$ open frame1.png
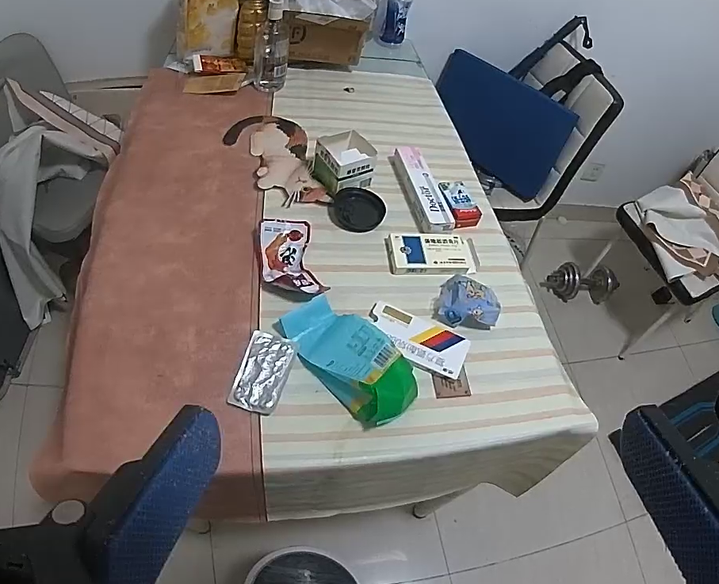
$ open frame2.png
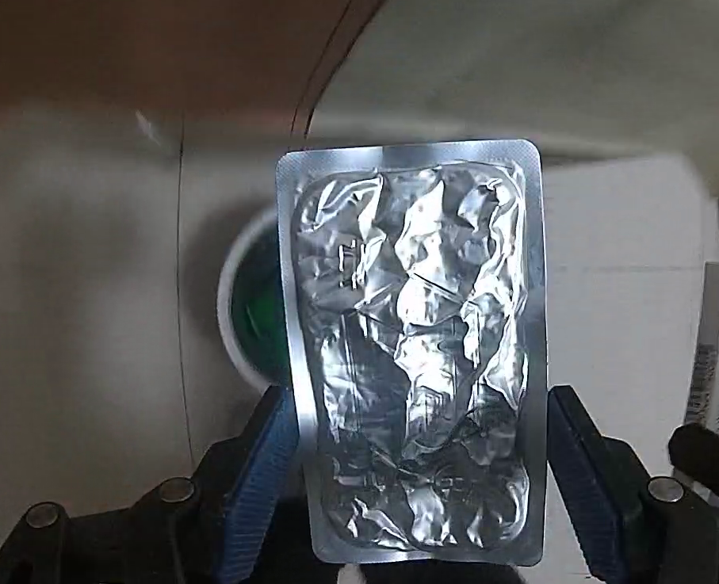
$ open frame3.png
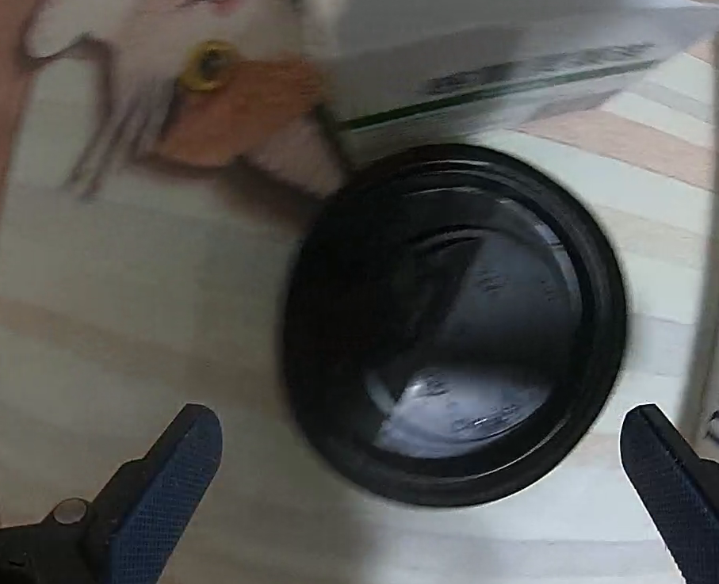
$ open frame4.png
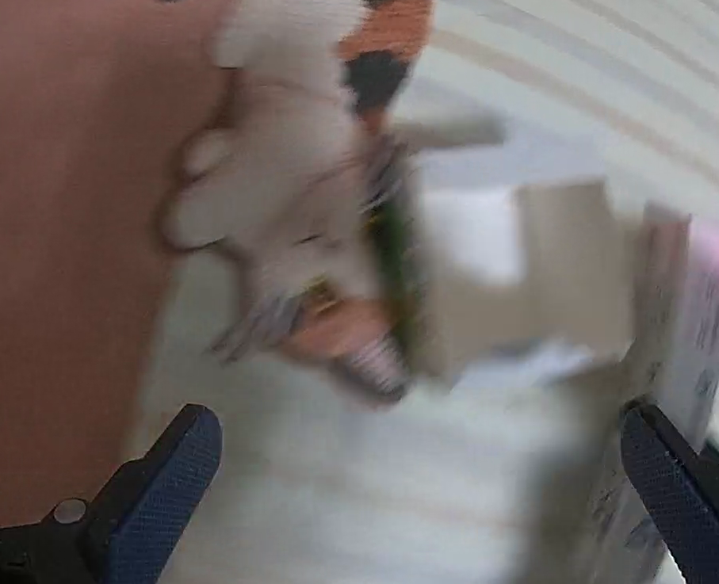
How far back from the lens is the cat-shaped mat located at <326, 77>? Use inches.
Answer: 11.5 inches
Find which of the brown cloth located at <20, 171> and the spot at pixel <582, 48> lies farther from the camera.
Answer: the spot at pixel <582, 48>
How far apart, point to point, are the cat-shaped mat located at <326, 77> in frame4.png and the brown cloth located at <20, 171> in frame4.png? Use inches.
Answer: 8.6 inches
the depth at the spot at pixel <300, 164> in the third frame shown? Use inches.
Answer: 6.5 inches
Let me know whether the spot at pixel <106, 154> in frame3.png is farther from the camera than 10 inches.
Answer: no
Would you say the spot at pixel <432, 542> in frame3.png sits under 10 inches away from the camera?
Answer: yes
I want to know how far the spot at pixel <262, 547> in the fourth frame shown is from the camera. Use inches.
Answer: 10.5 inches
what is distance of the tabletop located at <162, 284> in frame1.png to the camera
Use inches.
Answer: 26.2 inches
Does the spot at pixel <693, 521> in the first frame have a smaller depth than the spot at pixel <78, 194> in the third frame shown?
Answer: yes
